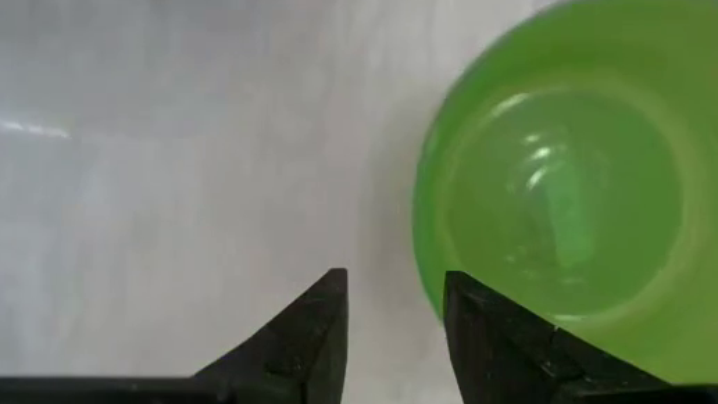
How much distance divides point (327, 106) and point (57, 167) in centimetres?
10.9

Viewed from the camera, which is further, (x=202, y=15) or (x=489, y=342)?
(x=202, y=15)

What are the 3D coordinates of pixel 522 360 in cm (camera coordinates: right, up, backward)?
(2.3, -2.2, -6.3)

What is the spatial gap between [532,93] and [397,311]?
0.113 metres

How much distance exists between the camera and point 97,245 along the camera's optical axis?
17.7cm

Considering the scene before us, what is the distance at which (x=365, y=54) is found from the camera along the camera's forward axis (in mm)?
171

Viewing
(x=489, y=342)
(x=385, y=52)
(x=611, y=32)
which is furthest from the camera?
(x=385, y=52)

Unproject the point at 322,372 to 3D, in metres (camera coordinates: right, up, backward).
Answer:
(-0.005, -0.023, -0.060)

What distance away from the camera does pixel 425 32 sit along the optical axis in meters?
0.170

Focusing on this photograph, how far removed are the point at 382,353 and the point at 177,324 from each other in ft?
0.453

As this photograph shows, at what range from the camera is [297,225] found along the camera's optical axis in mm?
174

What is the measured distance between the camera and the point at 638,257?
167 mm

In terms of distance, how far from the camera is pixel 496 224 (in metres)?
0.167

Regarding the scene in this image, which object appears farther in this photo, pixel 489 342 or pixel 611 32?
pixel 611 32

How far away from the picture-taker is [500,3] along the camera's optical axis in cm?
16.8

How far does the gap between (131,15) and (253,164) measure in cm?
7.4

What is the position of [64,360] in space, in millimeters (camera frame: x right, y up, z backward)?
(-120, -64, -179)

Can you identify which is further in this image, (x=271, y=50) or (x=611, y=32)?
(x=271, y=50)

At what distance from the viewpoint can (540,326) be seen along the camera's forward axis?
0.231 feet

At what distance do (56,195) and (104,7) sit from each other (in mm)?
76

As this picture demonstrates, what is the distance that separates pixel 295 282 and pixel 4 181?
0.123 metres

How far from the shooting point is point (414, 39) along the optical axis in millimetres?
170

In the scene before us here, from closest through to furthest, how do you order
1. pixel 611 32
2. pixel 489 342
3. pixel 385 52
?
pixel 489 342 → pixel 611 32 → pixel 385 52
